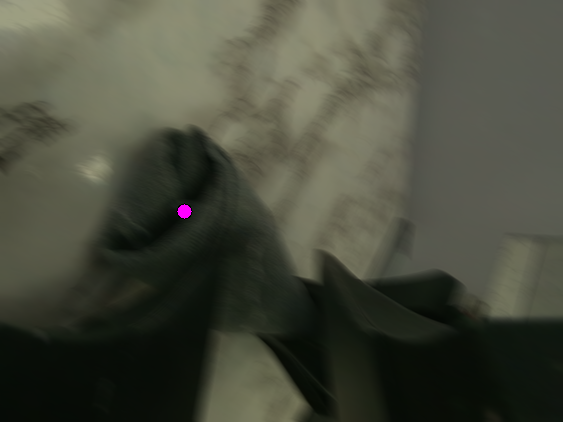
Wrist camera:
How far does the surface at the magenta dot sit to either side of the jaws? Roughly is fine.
left by 3 centimetres
